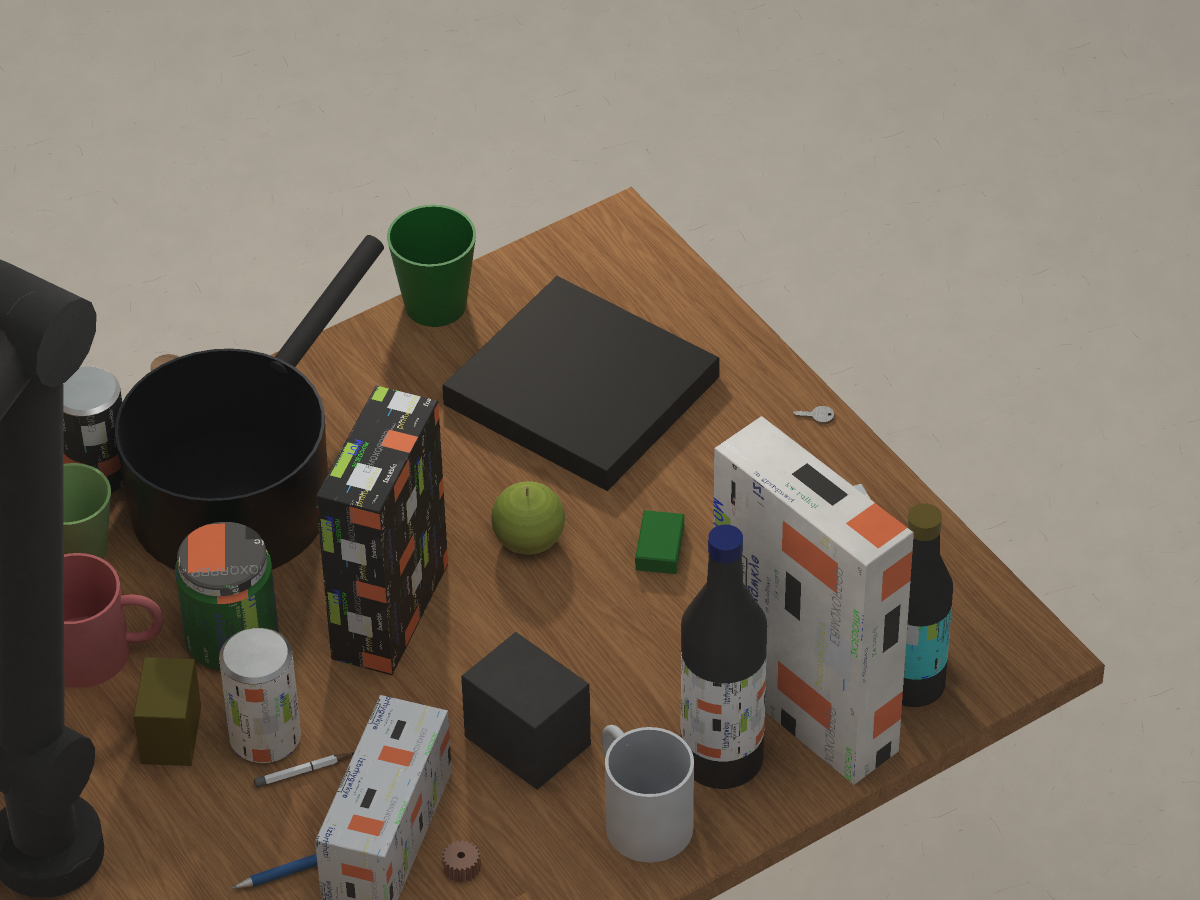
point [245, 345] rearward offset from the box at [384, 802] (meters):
1.77
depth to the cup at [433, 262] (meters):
4.02
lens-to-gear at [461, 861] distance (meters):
3.51
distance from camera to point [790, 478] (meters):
3.44
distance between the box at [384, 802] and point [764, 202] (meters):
2.10
